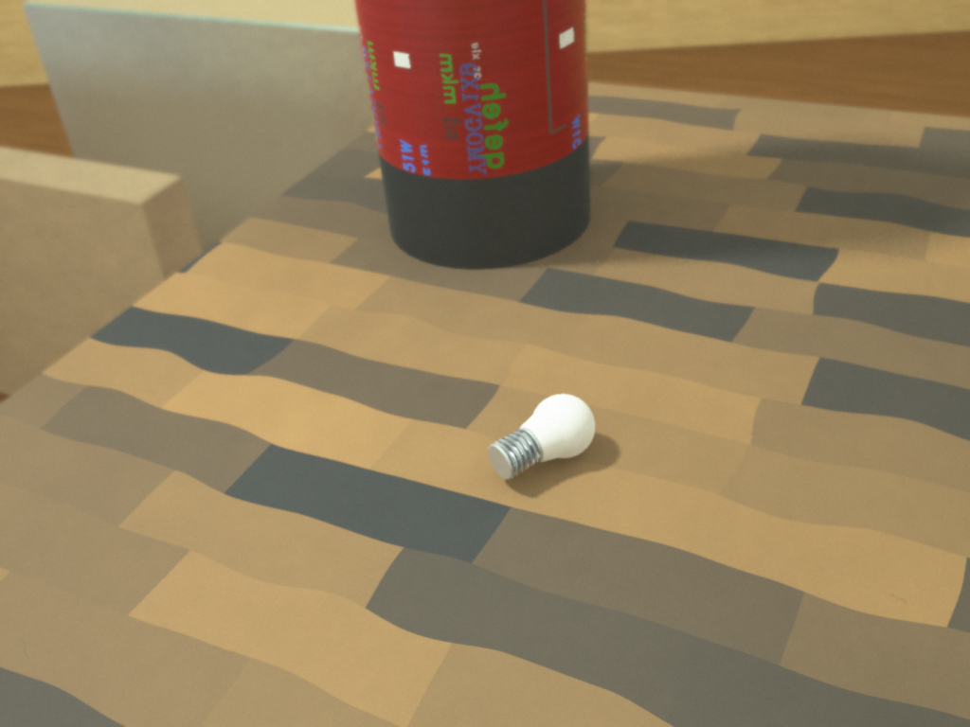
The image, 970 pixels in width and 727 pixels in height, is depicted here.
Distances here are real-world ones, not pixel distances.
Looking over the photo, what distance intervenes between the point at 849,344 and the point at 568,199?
0.124 meters

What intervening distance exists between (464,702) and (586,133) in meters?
0.244

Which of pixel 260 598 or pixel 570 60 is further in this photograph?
pixel 570 60

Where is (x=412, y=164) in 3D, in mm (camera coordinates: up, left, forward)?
(77, 28, 393)

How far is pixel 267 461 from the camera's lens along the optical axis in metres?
0.324

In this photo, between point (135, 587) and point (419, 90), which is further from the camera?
point (419, 90)

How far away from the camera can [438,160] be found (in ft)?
1.264

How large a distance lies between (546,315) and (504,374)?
39 millimetres

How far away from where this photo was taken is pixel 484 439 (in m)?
0.323

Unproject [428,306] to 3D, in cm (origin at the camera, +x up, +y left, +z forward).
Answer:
(2.2, 2.2, 39.1)

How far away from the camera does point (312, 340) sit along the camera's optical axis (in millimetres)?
378

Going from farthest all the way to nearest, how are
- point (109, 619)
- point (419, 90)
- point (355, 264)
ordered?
point (355, 264) → point (419, 90) → point (109, 619)

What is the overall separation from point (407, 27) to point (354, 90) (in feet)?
4.118

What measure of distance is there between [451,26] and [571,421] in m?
0.149

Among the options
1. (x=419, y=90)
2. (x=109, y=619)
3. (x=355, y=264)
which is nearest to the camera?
(x=109, y=619)

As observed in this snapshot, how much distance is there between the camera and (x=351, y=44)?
1.519m

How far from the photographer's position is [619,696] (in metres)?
0.242

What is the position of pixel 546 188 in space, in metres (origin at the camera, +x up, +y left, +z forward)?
(0.068, -0.024, 0.397)

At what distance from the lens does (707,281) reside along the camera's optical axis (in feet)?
1.275

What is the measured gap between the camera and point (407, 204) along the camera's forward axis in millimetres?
407

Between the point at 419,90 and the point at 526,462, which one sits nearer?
the point at 526,462

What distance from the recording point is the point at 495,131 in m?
0.376
